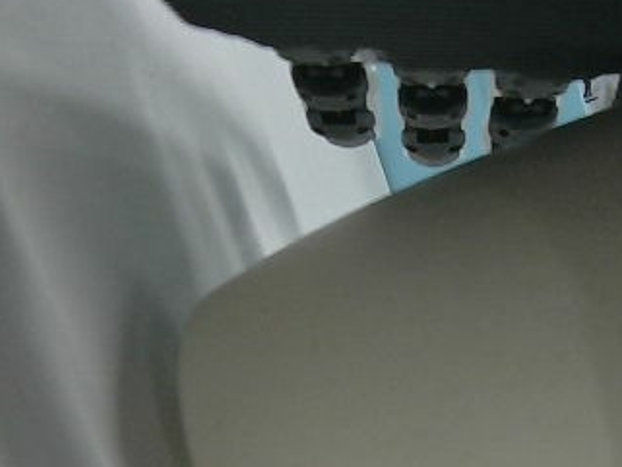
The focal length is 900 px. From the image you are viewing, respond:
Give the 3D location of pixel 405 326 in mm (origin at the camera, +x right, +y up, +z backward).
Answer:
(12, -12, -115)

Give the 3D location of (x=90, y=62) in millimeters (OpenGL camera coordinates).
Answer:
(-42, 33, -184)

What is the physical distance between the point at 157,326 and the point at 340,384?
2.51 inches

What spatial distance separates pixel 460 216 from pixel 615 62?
0.032 meters

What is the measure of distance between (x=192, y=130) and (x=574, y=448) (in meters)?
0.146

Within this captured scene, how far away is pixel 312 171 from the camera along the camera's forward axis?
342mm

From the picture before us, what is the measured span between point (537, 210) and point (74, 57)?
0.104 metres

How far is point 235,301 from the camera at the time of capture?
138mm

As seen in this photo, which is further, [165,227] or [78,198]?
[165,227]

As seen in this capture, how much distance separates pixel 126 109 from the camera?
0.637 ft

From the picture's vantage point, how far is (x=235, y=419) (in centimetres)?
13.1

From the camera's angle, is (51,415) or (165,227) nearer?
(51,415)

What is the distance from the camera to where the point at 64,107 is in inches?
6.62

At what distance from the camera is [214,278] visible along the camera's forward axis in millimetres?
211

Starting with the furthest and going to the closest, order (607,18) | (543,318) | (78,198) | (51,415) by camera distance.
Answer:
(78,198), (51,415), (543,318), (607,18)

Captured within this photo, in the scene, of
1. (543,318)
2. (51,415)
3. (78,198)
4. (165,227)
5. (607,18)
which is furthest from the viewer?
(165,227)

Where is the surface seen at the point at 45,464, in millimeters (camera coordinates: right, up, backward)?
(-36, -32, -128)

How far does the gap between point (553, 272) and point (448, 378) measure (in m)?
0.019

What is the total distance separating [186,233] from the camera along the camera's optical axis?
20.4 cm

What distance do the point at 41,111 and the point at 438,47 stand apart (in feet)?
0.295

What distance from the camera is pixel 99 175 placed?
0.173 metres

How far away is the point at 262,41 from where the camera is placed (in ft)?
0.311

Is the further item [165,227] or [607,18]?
[165,227]
